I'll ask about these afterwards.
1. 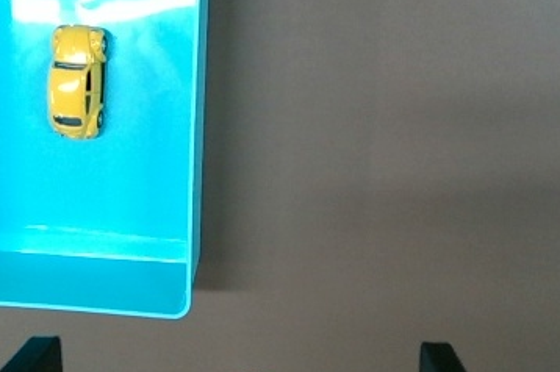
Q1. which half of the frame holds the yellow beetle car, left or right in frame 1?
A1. left

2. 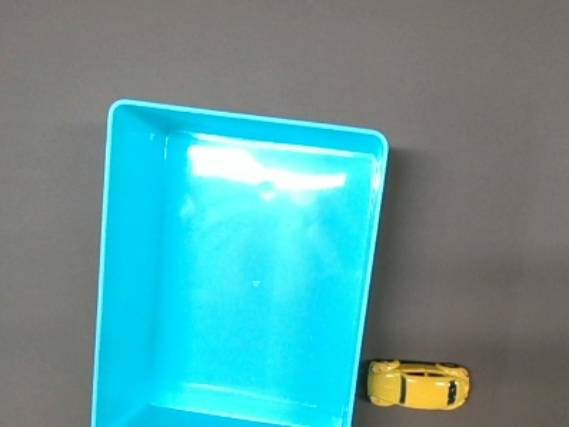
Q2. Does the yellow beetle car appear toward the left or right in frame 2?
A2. right

